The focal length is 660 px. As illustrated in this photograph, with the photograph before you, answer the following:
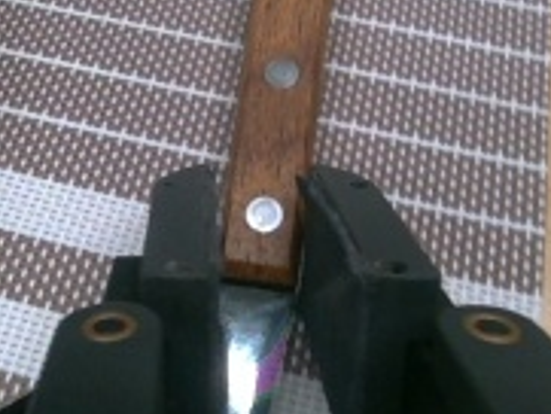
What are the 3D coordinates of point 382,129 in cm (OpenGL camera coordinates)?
(1.9, 1.4, -12.2)

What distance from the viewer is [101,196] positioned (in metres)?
0.111

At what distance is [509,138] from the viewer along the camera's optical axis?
0.125m

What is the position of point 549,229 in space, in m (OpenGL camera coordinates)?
(0.046, -0.004, -0.118)

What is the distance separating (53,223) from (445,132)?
7.2 cm

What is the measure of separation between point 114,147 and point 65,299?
2.9 centimetres

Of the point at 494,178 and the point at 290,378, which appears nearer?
the point at 290,378

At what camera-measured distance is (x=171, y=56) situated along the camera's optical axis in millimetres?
124

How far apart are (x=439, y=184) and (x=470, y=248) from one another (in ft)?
0.040

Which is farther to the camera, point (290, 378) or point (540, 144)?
point (540, 144)

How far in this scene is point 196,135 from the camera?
11.8 cm

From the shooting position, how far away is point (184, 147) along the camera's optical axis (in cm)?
11.7

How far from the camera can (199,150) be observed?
11.7 centimetres

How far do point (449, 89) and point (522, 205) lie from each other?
0.025m

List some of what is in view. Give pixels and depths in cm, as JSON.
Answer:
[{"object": "mat", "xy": [16, 126], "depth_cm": 11.5}]

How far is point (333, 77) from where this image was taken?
126 millimetres

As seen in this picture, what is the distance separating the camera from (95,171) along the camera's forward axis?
113 mm
